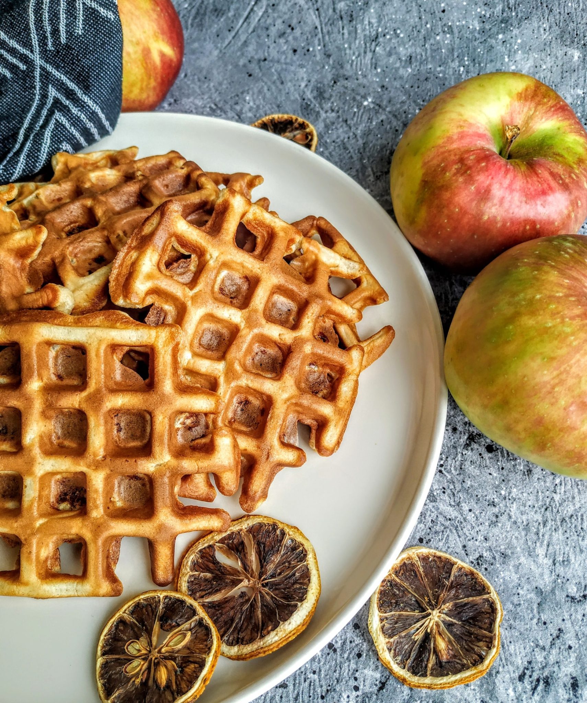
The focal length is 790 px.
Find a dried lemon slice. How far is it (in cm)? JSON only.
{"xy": [253, 584], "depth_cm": 27.6}
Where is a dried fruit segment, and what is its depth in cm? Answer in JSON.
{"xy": [435, 620], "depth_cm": 29.7}
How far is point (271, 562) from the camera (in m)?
0.277
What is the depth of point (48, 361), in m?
0.258
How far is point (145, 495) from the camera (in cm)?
26.5
